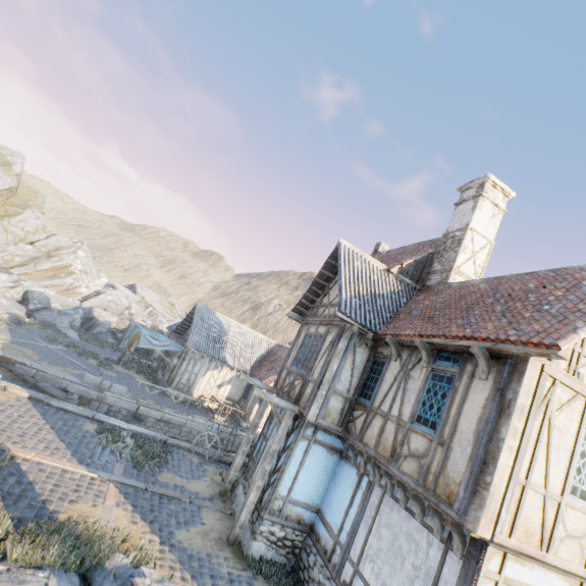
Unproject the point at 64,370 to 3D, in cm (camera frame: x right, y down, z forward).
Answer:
(-1186, 405, 1683)

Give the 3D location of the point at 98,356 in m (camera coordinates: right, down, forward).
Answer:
(-13.33, 4.36, 22.21)

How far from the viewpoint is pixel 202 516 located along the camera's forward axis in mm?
9709

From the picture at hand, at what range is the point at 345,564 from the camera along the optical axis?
25.2 ft

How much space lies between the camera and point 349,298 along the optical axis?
32.3 feet

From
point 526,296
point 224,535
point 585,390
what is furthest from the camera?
point 224,535

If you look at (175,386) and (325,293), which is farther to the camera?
(175,386)

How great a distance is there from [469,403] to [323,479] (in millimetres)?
5540

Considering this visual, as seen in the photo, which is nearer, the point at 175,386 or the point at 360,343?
the point at 360,343

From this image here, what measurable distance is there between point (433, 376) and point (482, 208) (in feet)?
27.0

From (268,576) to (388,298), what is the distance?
8.59 meters

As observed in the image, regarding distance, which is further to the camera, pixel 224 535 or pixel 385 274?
pixel 385 274

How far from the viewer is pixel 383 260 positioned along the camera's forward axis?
1545cm

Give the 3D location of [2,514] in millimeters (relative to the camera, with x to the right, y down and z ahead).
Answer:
(-5650, 4311, 6264)

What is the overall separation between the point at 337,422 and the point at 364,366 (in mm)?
1792

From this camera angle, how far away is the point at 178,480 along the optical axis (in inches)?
439

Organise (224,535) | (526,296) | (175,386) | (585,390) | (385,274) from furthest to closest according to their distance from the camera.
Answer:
(175,386) → (385,274) → (224,535) → (526,296) → (585,390)

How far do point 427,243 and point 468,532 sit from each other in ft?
39.7

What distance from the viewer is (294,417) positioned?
10.3 meters

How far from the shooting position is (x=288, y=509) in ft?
30.6

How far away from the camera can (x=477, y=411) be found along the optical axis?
5.94m

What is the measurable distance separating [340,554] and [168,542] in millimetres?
4239

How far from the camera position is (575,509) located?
18.7ft
